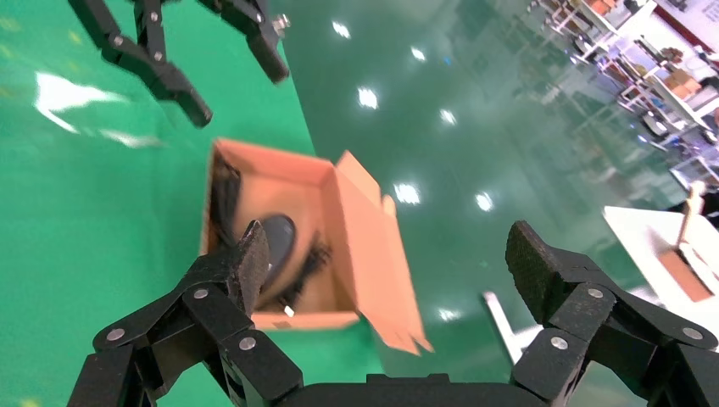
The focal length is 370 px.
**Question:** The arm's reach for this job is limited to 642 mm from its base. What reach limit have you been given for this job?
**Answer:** 642 mm

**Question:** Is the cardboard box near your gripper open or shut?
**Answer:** It is open, with its lid folded out to the side.

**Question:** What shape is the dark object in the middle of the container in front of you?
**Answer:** It is a smooth, rounded oval.

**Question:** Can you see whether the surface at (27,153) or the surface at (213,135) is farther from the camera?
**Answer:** the surface at (213,135)

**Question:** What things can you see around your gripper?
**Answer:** I can see a cardboard box with dark items in it, a green surface, another black gripper, a shiny floor, and some carts and a white table in the background.

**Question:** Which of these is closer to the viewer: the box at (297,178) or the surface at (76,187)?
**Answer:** the surface at (76,187)

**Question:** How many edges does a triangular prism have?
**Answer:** Nine edges

